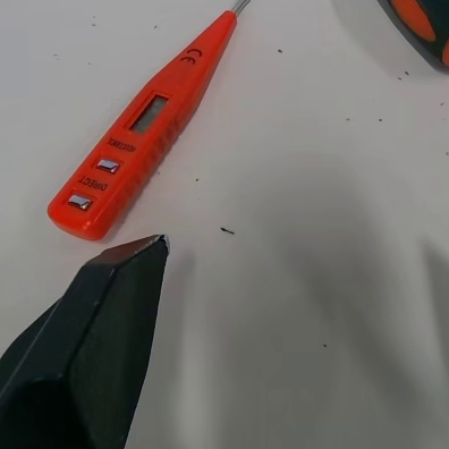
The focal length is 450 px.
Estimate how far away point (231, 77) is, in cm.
15.4
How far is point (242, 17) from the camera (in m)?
0.166
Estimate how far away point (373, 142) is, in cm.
14.4
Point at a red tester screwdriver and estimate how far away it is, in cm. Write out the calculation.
Location: (145, 125)
Edge pixels: (137, 94), (182, 129)
Size in the image = sqrt((182 - 137)^2 + (129 - 94)^2) = 57 px
Physical size: about 1.8 cm
Depth = focal length * physical size / size in the image = 450 * 1.8 / 57 = 14.2 cm
